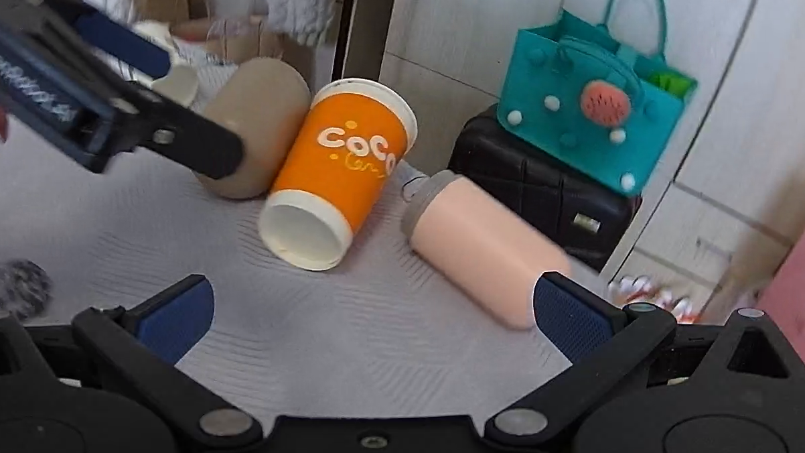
### Does the orange paper cup @ (x=356, y=132) fit in 120 mm of space side to side? Return a boolean.
true

### In the actual world, the teal bag @ (x=601, y=105) is how far from the orange paper cup @ (x=356, y=132) (mm)? Just the number.
511

### Say the depth of the beige cup @ (x=263, y=102). Use mm. Just the number.
356

